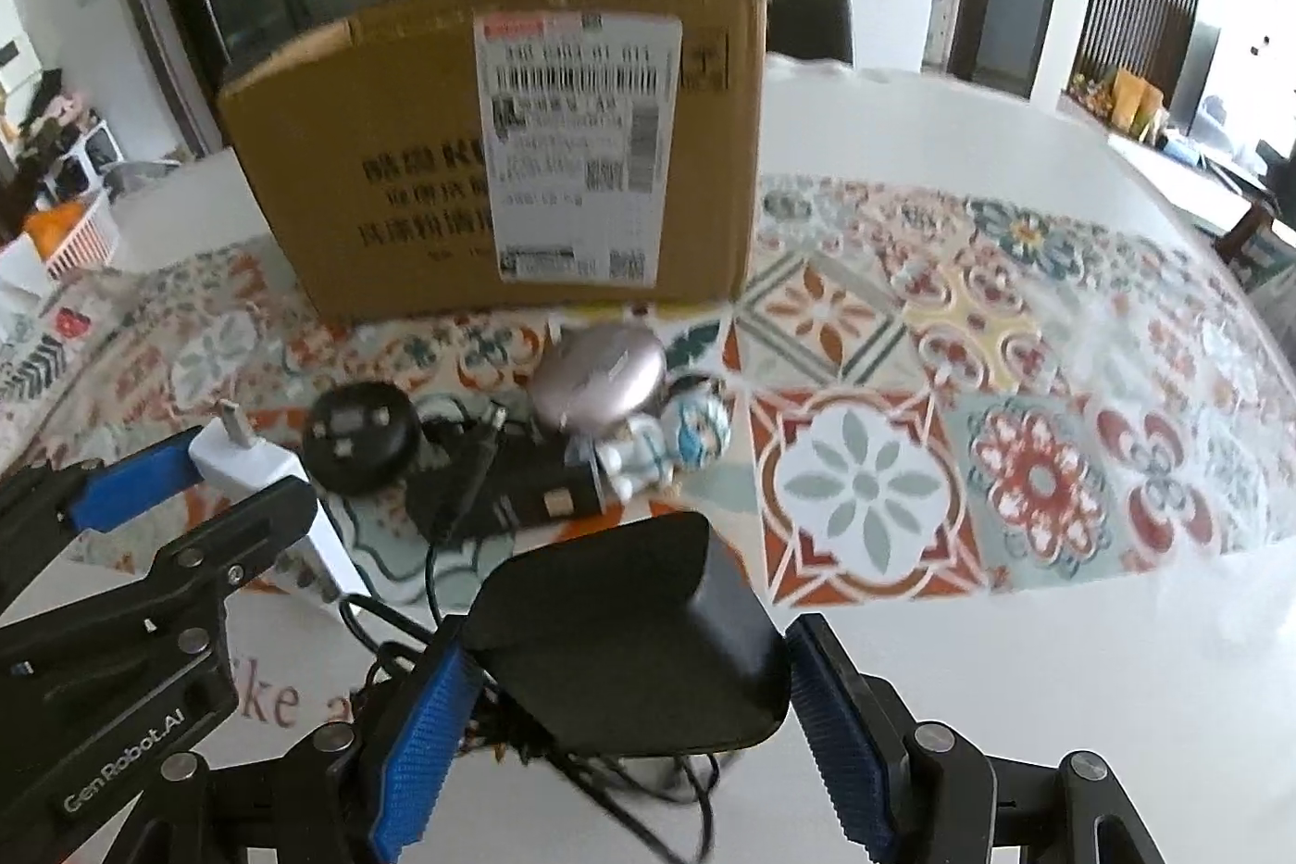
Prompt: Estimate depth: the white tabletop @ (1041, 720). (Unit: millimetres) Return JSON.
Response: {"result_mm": 160}

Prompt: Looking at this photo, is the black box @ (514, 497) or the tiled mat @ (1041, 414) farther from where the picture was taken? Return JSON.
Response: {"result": "tiled mat"}

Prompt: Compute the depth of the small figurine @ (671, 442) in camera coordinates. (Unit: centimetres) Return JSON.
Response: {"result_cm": 20.7}

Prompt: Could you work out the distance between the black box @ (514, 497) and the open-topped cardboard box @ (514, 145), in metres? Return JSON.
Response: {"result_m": 0.140}

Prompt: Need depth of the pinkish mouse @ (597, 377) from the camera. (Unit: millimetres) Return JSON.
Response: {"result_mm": 217}

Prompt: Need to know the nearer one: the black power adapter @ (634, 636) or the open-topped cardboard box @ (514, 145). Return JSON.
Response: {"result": "black power adapter"}

